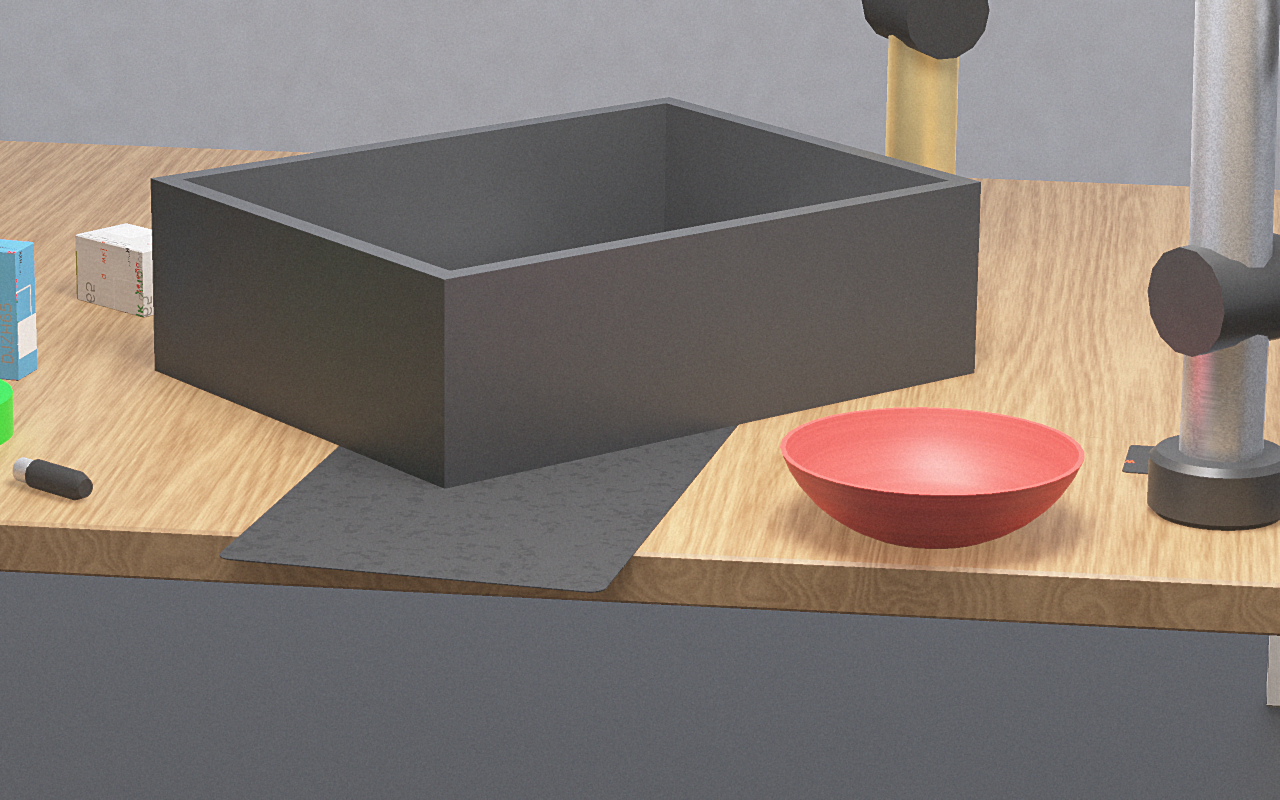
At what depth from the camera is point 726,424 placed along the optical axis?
2483 millimetres

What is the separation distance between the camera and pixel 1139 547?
2277 millimetres

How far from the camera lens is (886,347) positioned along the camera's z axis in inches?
100.40

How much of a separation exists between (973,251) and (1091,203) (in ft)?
1.568

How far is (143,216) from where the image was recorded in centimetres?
296.8

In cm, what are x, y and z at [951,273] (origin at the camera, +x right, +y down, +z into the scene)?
(18.8, -7.6, 257.0)

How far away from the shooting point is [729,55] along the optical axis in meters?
5.509

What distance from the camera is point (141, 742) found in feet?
12.750

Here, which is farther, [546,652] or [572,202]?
[546,652]

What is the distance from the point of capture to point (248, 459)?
241.3 cm

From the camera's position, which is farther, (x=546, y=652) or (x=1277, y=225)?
(x=546, y=652)

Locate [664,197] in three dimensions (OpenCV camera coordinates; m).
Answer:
(0.016, -0.133, 2.792)

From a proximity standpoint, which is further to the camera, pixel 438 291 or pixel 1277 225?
pixel 1277 225

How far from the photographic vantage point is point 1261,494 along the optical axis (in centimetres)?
230.1

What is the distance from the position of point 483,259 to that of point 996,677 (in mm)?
1483

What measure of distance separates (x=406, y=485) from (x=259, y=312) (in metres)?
0.178

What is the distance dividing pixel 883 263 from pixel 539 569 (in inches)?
15.81
